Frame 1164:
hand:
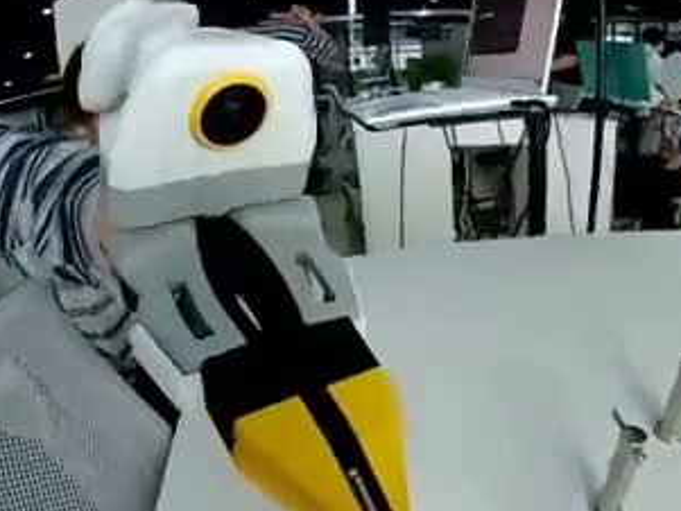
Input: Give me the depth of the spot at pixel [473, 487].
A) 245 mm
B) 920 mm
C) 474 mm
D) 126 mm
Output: A
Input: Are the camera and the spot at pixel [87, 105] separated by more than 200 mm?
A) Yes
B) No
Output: B
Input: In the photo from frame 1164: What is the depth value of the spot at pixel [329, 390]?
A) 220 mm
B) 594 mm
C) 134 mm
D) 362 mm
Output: C
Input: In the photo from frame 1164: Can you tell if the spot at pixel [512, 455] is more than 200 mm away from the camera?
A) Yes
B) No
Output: A
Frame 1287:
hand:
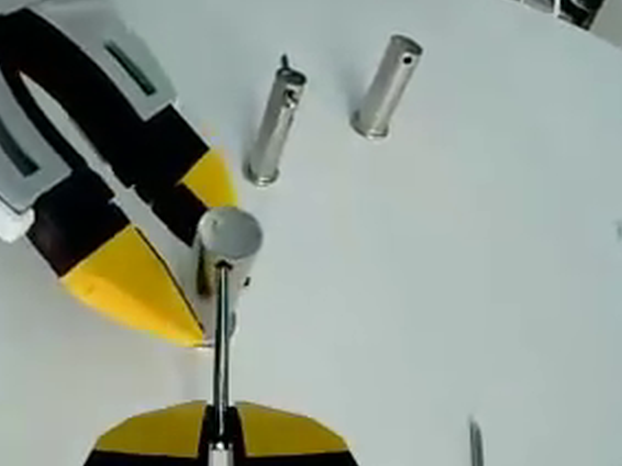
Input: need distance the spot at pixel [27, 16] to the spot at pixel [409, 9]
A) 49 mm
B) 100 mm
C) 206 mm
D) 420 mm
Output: D
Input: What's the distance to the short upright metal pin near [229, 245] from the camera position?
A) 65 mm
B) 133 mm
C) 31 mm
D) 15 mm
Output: B
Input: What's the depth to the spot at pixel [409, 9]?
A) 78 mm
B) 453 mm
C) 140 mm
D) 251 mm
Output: B
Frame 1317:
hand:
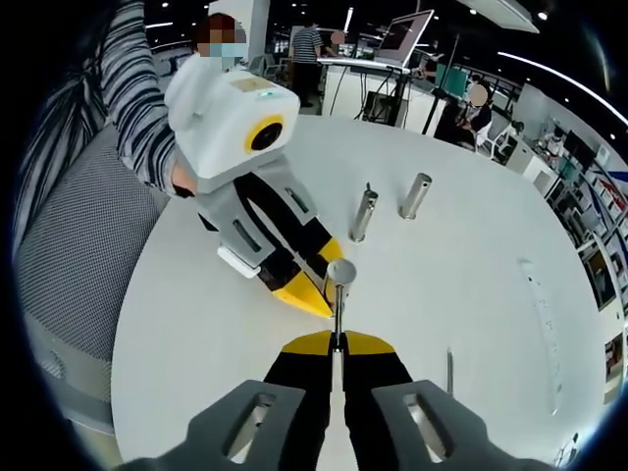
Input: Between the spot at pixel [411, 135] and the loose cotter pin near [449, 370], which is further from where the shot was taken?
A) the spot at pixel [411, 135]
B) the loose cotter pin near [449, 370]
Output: A
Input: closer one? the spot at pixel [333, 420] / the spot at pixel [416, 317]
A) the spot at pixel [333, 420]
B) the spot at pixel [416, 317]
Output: A
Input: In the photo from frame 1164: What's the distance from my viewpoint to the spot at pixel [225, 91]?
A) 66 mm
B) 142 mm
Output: B
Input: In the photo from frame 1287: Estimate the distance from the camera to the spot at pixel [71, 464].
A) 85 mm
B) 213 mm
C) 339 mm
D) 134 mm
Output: D
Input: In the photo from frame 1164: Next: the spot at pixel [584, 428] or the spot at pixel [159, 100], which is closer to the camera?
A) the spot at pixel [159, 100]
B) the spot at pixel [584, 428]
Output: A
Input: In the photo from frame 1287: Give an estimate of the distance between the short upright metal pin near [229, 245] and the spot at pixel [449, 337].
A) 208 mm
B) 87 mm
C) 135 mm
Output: C
